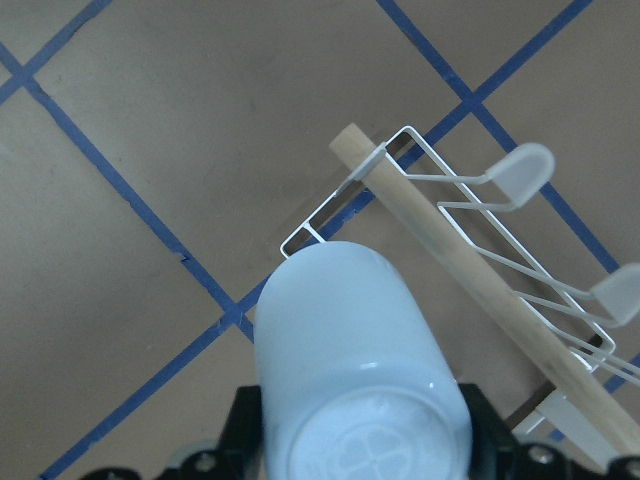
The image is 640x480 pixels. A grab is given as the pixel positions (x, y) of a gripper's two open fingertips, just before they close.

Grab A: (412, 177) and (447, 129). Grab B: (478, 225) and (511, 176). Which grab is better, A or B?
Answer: A

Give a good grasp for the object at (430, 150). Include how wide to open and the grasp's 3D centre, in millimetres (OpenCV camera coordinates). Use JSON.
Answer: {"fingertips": [[431, 182], [454, 153]], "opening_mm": 28, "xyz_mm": [90, -54, 348]}

